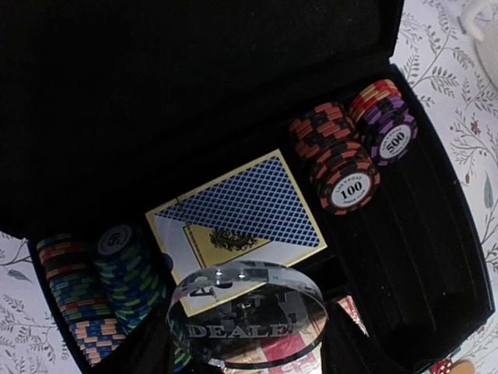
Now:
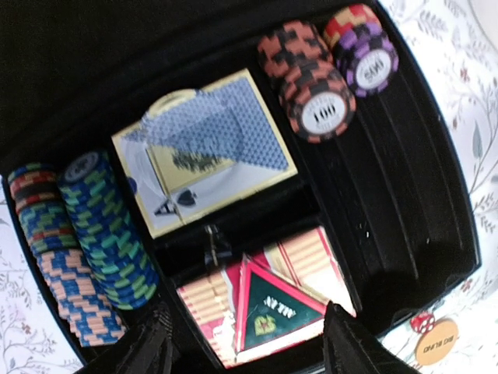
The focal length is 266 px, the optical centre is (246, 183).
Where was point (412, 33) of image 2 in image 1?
[427, 93]
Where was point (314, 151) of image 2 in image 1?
[341, 224]
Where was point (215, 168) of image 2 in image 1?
[251, 247]
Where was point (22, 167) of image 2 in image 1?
[52, 237]
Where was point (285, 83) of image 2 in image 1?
[316, 164]
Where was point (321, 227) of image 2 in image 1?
[349, 297]
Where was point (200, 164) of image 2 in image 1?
[236, 243]
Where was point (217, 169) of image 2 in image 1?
[253, 247]
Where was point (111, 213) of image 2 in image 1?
[148, 287]
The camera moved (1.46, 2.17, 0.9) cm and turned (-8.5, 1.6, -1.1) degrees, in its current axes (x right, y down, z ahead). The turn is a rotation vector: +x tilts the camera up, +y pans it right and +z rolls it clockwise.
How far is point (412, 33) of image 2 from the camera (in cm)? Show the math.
In image 1: (427, 93)
Lens distortion: too large to triangulate
Estimated depth ≈ 16.3 cm
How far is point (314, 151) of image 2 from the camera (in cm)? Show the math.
In image 1: (341, 224)
Lens distortion: too large to triangulate
Estimated depth ≈ 15.7 cm
